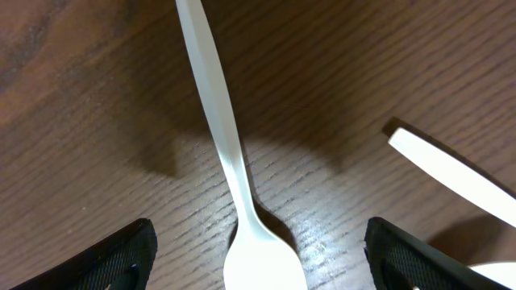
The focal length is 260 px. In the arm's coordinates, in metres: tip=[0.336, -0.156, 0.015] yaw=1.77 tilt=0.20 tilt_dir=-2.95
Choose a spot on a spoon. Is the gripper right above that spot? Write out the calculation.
Spoon: at (262, 264)
Where the gripper would land: (255, 210)
Error right in the picture ≈ 0.003 m
Error up in the picture ≈ -0.027 m
Picture right, in the arm's axes = (cos(yaw), sin(yaw)) = (cos(1.77), sin(1.77)) = (-0.198, 0.980)
Picture up, in the arm's axes = (-sin(yaw), cos(yaw)) = (-0.980, -0.198)
Move = error right × picture right + error up × picture up = 0.003 × (-0.198, 0.980) + (-0.027) × (-0.980, -0.198) = (0.026, 0.008) m
Goal = tip + move = (0.336, -0.156) + (0.026, 0.008) = (0.362, -0.148) m
Distance to move = √(0.026² + 0.008²) = 0.027 m
Lined up (within 0.02 m)? 0.027 ≥ 0.02, so no
